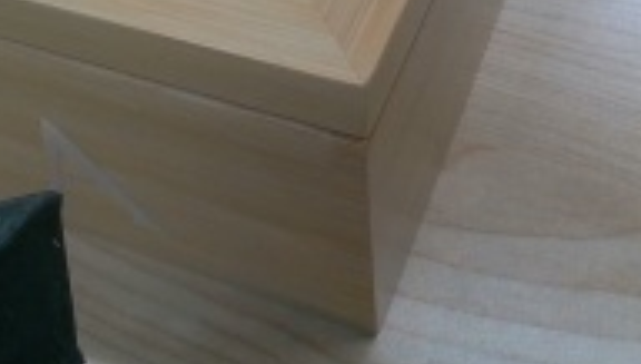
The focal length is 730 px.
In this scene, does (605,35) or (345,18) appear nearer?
(345,18)

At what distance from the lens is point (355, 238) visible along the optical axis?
0.127 m

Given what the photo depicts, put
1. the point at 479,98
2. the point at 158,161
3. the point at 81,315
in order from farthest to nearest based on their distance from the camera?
1. the point at 479,98
2. the point at 81,315
3. the point at 158,161

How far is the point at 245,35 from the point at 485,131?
10.8cm

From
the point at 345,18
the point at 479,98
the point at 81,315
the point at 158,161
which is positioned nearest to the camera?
the point at 345,18

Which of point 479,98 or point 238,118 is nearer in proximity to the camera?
point 238,118

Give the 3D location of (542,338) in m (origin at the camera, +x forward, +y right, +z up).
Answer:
(0.161, 0.050, -0.035)

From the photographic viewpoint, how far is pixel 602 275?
16.8 cm

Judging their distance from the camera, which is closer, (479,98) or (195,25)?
(195,25)

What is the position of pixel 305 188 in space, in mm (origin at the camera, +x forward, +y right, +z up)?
(119, -2, -1)

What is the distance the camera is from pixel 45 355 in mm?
81

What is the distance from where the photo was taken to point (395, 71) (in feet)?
0.341

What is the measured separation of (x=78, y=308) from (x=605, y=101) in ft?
0.477

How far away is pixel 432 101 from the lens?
0.471 ft

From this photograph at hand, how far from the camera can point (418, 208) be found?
0.557ft

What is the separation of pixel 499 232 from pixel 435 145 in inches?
1.16

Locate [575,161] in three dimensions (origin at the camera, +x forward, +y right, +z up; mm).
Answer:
(184, 66, 5)

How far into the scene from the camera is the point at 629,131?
187mm

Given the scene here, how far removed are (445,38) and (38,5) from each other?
7.1cm

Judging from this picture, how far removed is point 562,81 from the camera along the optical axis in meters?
0.197

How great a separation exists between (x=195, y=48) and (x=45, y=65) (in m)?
0.034

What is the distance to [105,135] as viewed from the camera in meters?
0.132

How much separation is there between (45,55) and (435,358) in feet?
0.333
